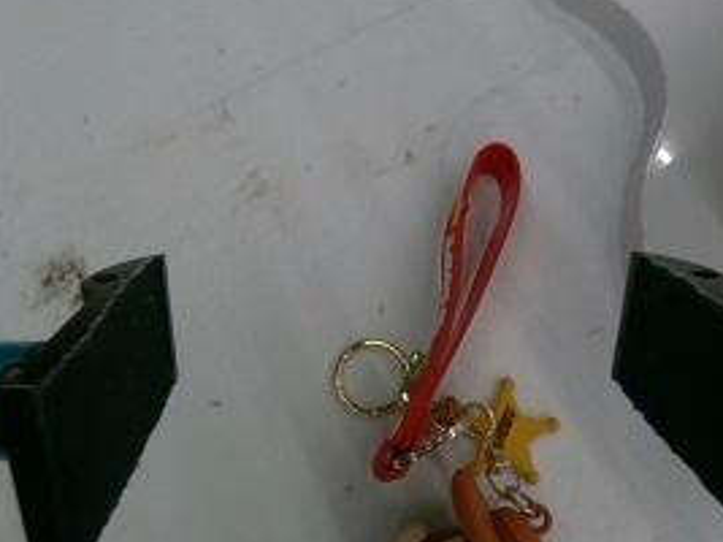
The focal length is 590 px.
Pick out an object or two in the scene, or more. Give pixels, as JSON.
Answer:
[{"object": "red fabric keychain strap", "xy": [464, 307]}]

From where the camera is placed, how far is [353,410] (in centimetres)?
17.7

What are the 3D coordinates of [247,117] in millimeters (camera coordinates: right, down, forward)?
(-43, -58, 219)

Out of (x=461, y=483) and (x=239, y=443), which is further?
(x=239, y=443)

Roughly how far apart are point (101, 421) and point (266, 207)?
13.8 cm

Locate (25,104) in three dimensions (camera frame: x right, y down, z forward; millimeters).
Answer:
(-134, -66, 226)

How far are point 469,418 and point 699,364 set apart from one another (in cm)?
9.3

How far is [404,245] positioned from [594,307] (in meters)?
0.062

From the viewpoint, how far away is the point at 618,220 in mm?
198

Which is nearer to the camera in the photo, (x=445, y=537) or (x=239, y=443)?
(x=445, y=537)

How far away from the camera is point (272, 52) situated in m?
0.230

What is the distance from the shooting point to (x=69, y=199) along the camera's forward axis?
208mm

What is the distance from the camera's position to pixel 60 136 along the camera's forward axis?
219mm

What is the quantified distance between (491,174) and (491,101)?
34 millimetres

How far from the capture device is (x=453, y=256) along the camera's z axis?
17.9 cm

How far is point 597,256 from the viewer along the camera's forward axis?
193 millimetres

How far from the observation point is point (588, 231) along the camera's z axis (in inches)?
7.73

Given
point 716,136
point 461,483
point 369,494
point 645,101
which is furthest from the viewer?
point 645,101
